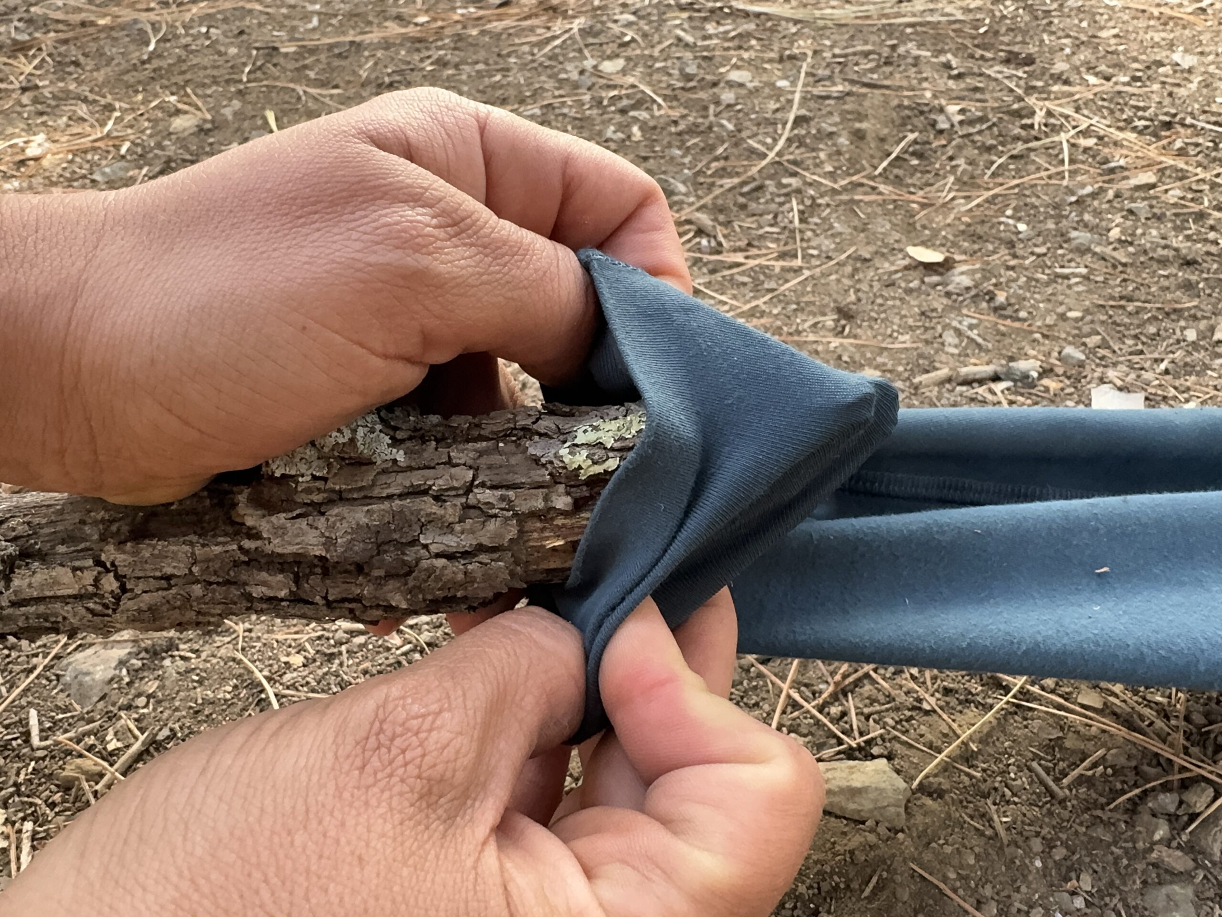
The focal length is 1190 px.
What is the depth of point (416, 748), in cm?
28.7
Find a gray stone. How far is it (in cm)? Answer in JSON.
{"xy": [865, 791], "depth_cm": 41.9}
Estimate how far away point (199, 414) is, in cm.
30.2
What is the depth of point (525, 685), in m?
0.308
